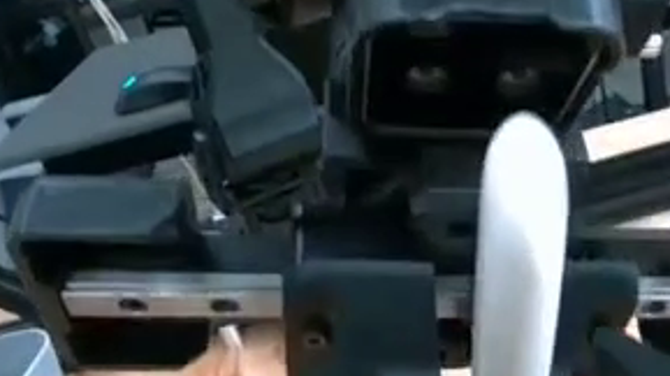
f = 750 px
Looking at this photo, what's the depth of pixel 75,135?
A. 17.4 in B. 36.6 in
B
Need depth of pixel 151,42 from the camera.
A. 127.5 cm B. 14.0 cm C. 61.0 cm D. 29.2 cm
A
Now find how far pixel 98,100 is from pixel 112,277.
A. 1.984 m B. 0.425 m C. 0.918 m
C
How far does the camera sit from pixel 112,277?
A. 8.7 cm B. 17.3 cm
B
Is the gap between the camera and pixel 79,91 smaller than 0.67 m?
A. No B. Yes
A
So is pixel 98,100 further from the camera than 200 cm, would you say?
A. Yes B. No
B
